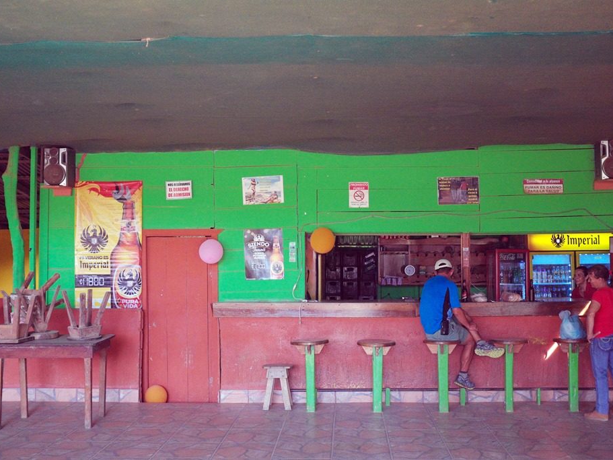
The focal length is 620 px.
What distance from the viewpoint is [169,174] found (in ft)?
25.3

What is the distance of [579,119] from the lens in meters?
6.28

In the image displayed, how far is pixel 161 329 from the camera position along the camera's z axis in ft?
24.9

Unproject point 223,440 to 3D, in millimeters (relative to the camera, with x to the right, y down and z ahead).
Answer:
(-782, 1984, 5889)

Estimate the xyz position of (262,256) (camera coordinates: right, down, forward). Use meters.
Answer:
(-0.53, 0.33, 7.59)

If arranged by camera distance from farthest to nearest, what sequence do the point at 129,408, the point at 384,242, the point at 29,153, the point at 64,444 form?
1. the point at 384,242
2. the point at 29,153
3. the point at 129,408
4. the point at 64,444

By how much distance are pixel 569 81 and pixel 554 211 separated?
2834 mm

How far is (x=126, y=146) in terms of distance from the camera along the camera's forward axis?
7.47m

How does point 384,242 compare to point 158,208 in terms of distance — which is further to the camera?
point 384,242

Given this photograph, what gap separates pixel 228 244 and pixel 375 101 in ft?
9.49

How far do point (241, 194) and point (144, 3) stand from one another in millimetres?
4238

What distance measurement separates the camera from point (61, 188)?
7.57m

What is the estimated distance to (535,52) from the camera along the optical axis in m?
4.31

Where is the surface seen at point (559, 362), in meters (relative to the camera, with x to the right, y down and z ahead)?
(2.99, 1.56, 7.31)

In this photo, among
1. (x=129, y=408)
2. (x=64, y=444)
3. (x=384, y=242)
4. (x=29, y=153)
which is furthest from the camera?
(x=384, y=242)

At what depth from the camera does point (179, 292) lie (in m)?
7.60

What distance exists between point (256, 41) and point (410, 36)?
3.30 feet

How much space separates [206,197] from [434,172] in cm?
281

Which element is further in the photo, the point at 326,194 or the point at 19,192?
the point at 19,192

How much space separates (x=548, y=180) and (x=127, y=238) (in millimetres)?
5185

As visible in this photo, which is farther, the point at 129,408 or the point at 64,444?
the point at 129,408

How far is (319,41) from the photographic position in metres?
4.10

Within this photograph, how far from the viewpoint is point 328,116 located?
614cm
